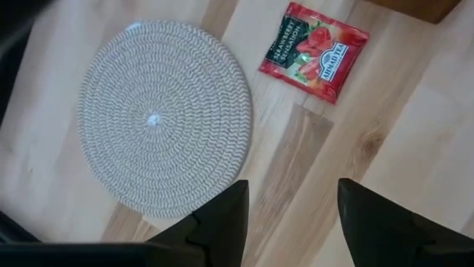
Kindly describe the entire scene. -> A round, light-coloured woven mat lies on a pale wooden surface, with a small red packet bearing a picture of red fruit to its right. Two black gripper fingers extend into view from the bottom edge. Part of a brown object is visible at the top right, and dark shapes appear along the left edge.
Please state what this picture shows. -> The picture shows a wooden surface seen from above, with a round woven mat, a small red packet and the dark fingers of a gripper.
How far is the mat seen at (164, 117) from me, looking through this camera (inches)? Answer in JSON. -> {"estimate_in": 10.6}
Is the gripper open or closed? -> The gripper is open.
